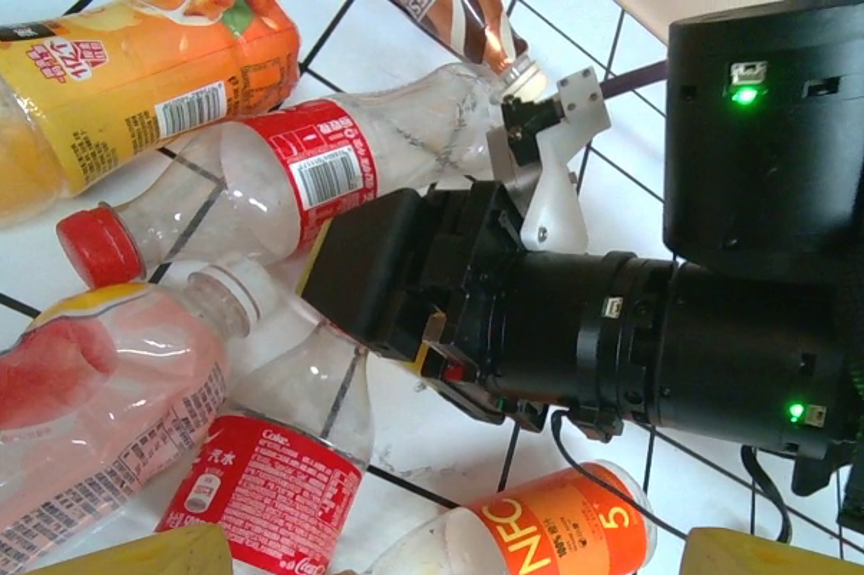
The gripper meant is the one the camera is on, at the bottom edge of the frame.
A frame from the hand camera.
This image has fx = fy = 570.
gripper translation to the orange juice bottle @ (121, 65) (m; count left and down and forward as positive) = (+0.130, -0.074, +0.175)
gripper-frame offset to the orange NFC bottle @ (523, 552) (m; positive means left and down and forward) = (-0.029, +0.105, +0.101)
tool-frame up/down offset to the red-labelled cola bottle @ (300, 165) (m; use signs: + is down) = -0.035
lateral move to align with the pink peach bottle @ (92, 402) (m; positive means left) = +0.109
